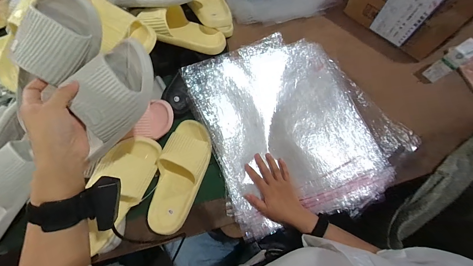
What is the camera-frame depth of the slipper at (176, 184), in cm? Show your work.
Opposite edges: (199, 122), (155, 233)
Actual size across the line of sight ≈ 27.7 cm
Apparent size = √((199 − 155)² + (233 − 122)²) = 119 px
Focal length ≈ 220 px
Depth = focal length × actual size / apparent size = 220 × 27.7 / 119 = 51.2 cm
